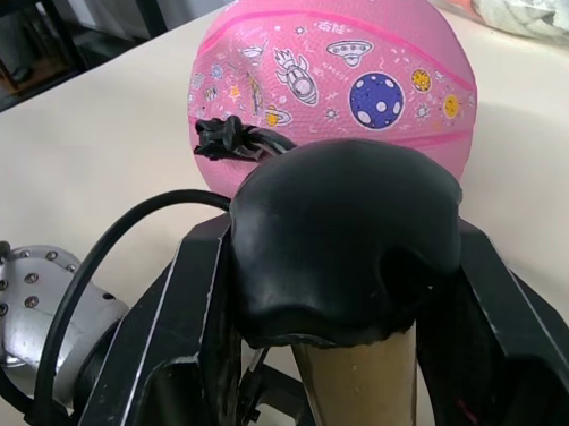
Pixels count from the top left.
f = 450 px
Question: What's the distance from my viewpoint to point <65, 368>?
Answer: 6.9in.

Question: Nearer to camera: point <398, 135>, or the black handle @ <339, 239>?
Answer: The black handle @ <339, 239>.

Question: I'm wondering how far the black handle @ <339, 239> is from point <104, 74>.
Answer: 27.1in.

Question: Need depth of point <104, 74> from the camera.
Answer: 25.7in.

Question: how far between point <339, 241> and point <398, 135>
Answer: 6.3in.

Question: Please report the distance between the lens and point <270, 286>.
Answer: 2.5in.

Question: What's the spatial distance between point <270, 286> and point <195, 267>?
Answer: 0.5in.

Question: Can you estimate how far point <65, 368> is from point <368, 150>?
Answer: 6.3in.

